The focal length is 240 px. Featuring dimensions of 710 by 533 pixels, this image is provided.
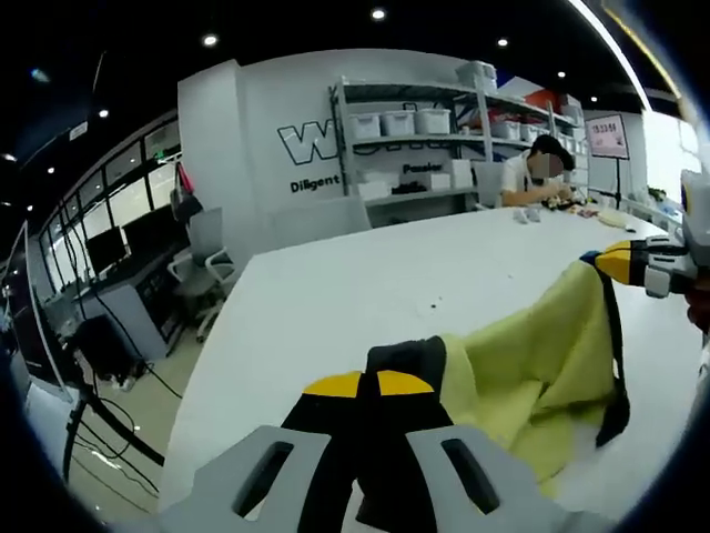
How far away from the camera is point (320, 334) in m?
0.410

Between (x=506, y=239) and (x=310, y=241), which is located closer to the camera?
(x=506, y=239)

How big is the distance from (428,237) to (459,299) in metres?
0.401

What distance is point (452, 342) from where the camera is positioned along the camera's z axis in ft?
0.480

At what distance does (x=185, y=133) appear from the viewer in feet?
5.313

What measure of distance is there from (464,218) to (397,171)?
6.037 feet

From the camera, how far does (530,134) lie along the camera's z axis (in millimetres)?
2096

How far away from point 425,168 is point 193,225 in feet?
8.603

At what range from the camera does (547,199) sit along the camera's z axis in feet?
3.340

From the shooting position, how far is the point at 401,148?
2507 mm

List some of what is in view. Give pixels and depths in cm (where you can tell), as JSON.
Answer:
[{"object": "yellow garment", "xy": [533, 366]}, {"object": "broad white table", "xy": [366, 289], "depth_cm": 53.7}, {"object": "seated person", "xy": [533, 178], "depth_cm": 113.1}]

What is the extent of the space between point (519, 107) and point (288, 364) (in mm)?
3569

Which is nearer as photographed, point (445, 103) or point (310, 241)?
point (310, 241)

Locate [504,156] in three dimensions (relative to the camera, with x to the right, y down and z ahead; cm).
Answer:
(202.9, -155.6, 260.0)

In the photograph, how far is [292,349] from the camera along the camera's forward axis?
1.249ft

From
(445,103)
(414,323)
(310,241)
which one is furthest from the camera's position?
(445,103)

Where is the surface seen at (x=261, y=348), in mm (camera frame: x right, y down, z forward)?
(-183, 150, 389)

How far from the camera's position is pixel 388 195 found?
2.047 meters
